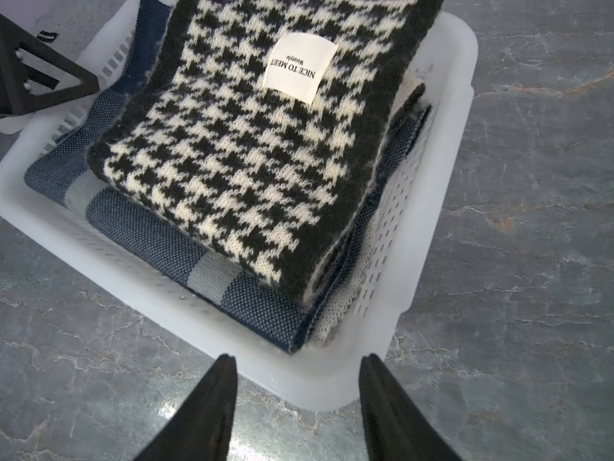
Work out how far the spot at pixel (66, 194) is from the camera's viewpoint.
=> approximately 200 millimeters
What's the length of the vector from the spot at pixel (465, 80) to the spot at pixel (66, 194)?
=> approximately 313 millimeters
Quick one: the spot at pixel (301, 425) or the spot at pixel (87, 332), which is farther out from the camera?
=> the spot at pixel (87, 332)
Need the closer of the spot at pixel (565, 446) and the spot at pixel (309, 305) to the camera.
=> the spot at pixel (309, 305)
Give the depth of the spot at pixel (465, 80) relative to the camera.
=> approximately 181 millimeters
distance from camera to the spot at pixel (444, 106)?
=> approximately 178 millimeters
